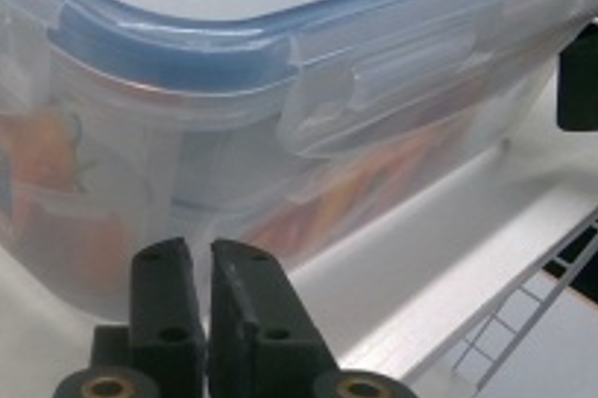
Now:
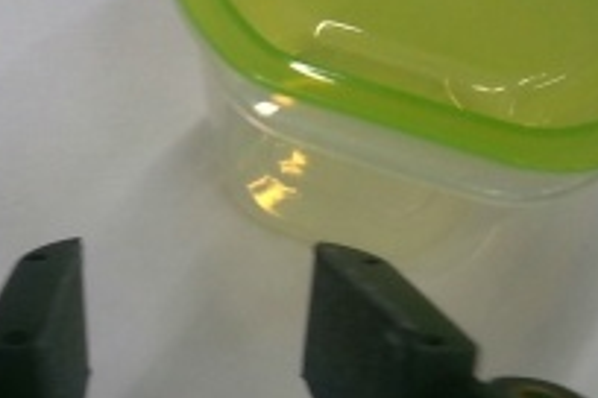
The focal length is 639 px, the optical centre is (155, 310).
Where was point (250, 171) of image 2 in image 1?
out of view
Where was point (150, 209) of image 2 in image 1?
out of view
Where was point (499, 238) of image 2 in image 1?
out of view
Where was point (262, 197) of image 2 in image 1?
out of view
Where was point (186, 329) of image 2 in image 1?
out of view
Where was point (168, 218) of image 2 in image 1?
out of view
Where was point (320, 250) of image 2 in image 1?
on the gripper
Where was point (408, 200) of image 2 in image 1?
out of view
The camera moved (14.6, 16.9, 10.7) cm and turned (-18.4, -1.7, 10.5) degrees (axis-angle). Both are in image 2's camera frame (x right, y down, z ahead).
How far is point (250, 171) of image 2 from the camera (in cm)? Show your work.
Match in image 1: out of view, so can't triangulate
Estimated depth ~ 16.6 cm
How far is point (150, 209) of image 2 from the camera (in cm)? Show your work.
Match in image 1: out of view, so can't triangulate
Estimated depth ~ 16.1 cm
